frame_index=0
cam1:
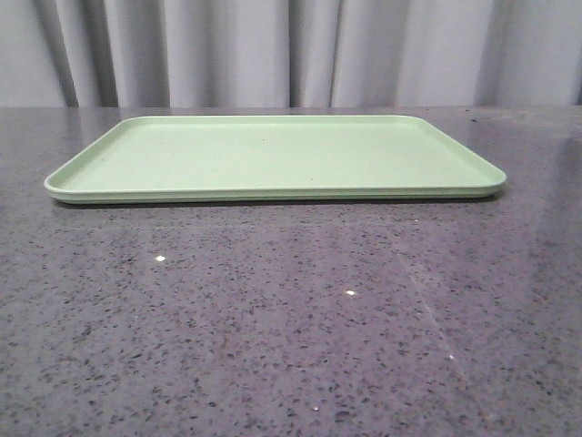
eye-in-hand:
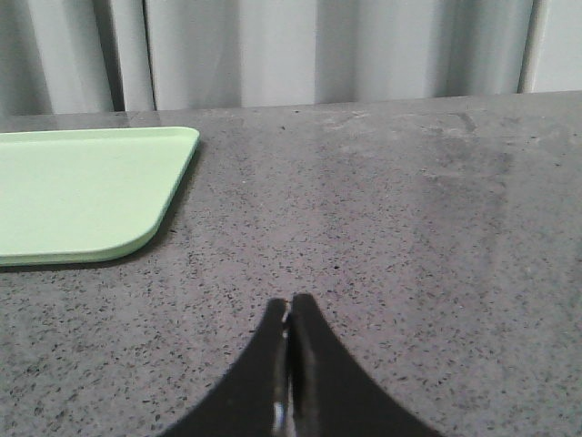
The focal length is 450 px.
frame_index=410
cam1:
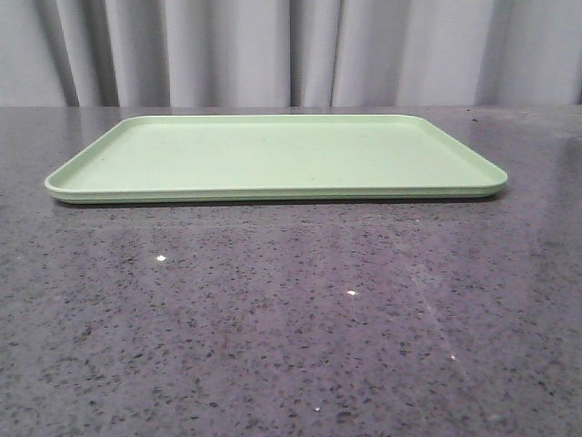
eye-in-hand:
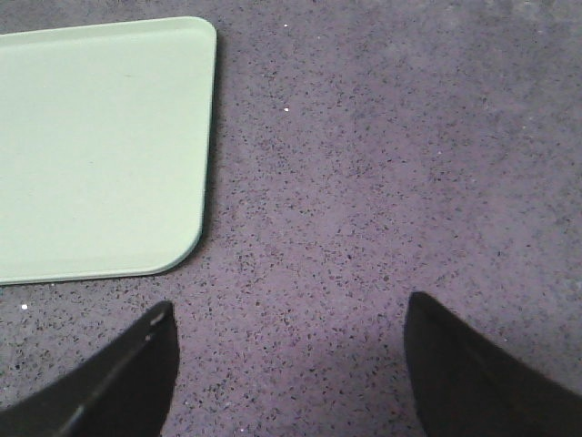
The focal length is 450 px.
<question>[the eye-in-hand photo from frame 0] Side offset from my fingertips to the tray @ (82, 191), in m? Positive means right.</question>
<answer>-0.183</answer>
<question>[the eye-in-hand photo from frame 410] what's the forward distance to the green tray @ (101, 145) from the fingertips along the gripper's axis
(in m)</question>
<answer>0.262</answer>
